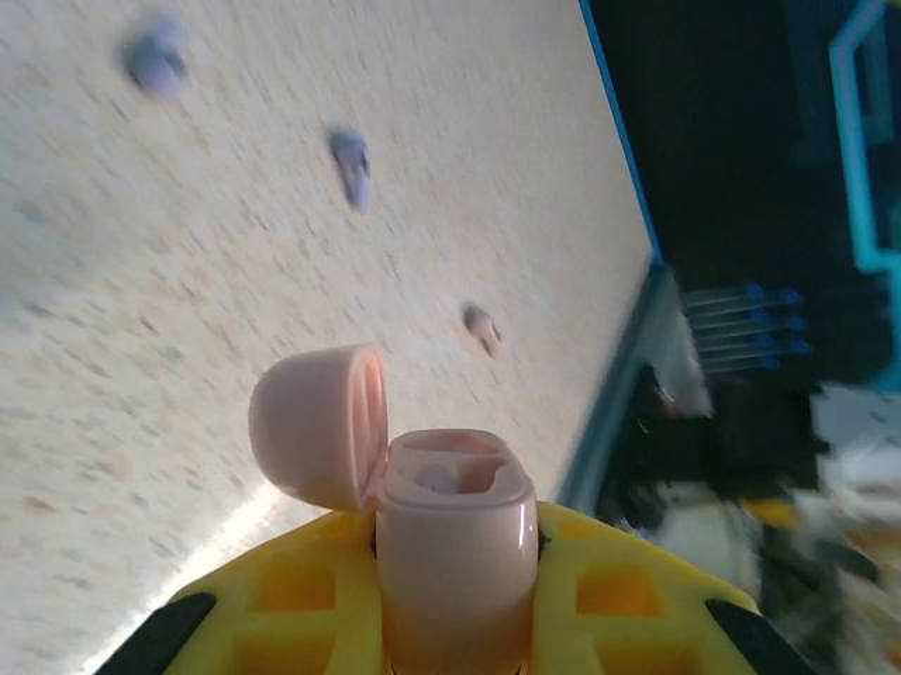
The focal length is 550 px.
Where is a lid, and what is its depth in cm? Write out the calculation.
Pixel: (317, 421)
Edges: (315, 352), (321, 505)
Size in pixels = sqrt((321 - 315)**2 + (505 - 352)**2) = 153 px
Actual size ~ 2.0 cm
Depth = focal length * actual size / size in pixels = 550 * 2.0 / 153 = 7.2 cm
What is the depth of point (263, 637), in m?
0.056
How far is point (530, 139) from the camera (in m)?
0.415
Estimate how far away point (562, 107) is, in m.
0.477
